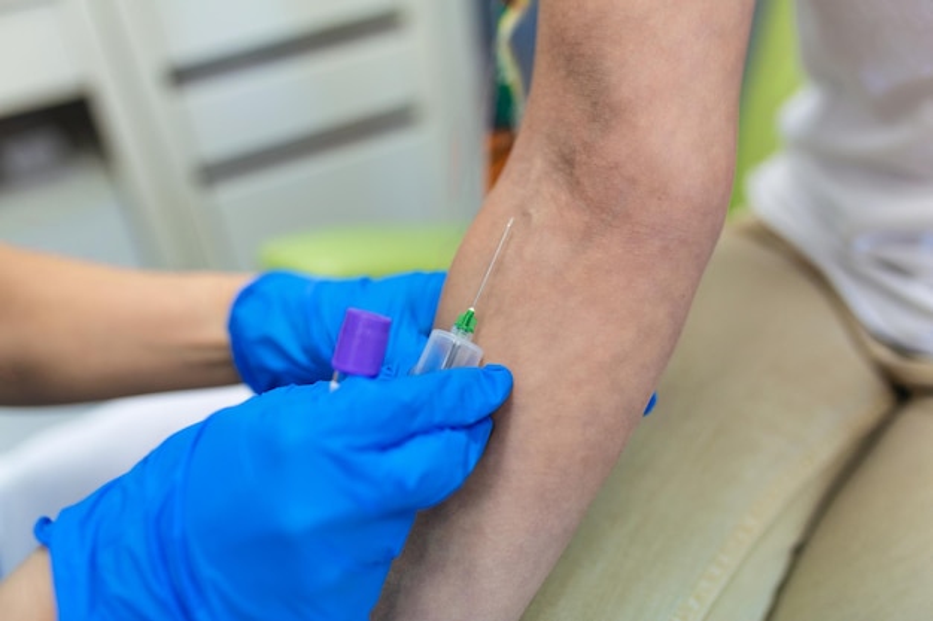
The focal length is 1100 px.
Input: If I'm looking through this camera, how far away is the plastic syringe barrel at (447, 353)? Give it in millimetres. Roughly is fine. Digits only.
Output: 358
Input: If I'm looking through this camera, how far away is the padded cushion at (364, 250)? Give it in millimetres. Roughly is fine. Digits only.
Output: 612
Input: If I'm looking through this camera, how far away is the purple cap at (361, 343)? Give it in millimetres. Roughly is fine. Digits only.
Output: 337
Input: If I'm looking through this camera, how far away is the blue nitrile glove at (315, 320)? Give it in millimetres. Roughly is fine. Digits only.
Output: 423
